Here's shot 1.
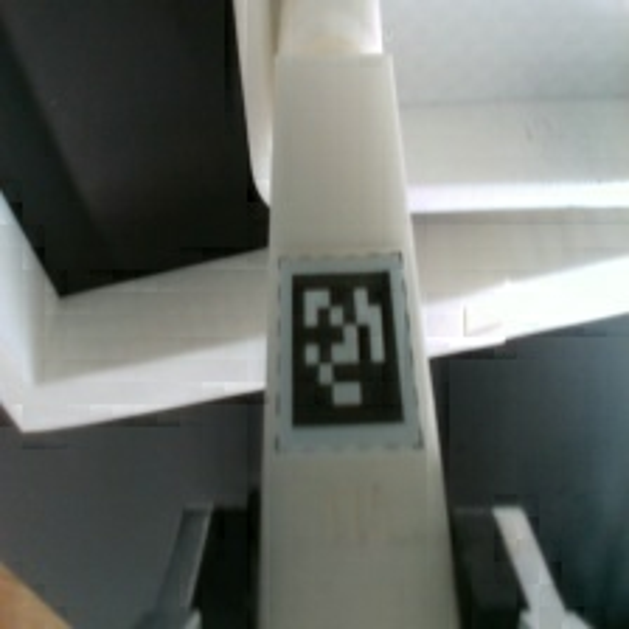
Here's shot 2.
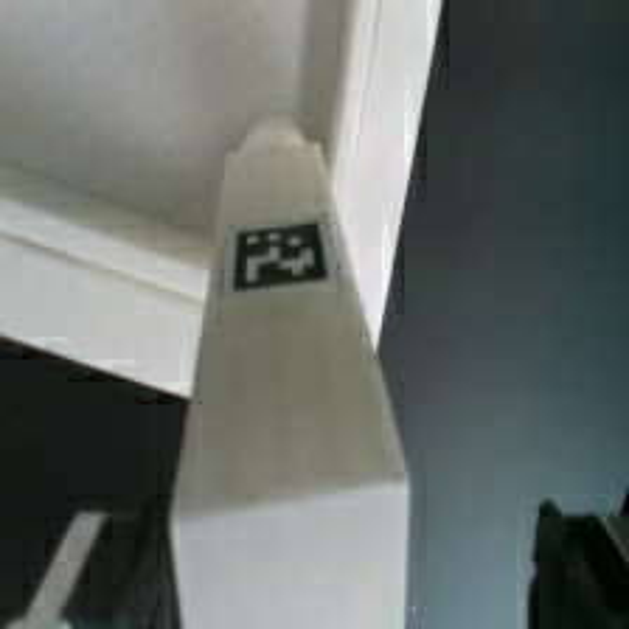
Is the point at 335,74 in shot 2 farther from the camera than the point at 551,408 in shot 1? No
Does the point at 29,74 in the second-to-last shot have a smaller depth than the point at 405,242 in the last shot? Yes
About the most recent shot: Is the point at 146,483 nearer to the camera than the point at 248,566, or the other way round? The point at 248,566
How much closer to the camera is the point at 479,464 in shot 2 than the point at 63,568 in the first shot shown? 14.1 cm
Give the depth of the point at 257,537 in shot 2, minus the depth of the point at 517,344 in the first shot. -17.0 cm
